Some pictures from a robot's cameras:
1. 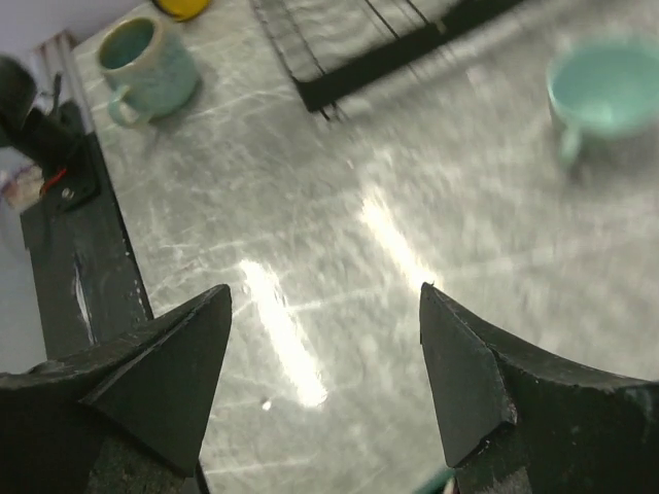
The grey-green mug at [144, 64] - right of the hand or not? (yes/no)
no
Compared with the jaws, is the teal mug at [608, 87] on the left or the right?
right
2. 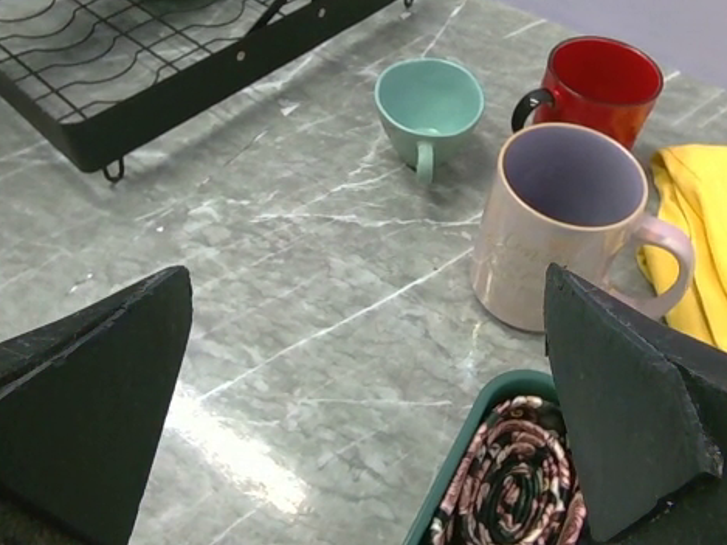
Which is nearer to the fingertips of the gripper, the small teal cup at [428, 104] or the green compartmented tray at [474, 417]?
Closest is the green compartmented tray.
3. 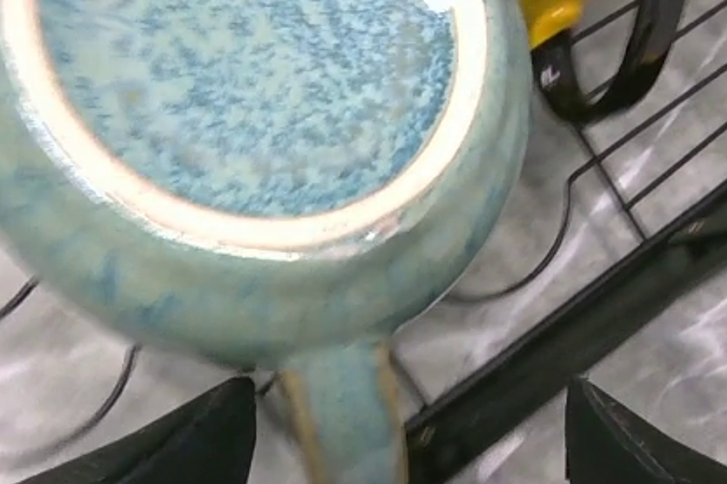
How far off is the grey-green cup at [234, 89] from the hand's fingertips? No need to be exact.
roughly 75mm
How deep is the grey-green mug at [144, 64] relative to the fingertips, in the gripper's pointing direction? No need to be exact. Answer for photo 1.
That'd be 367mm.
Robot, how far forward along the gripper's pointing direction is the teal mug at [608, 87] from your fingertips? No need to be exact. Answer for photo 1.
The teal mug at [608, 87] is 250mm ahead.
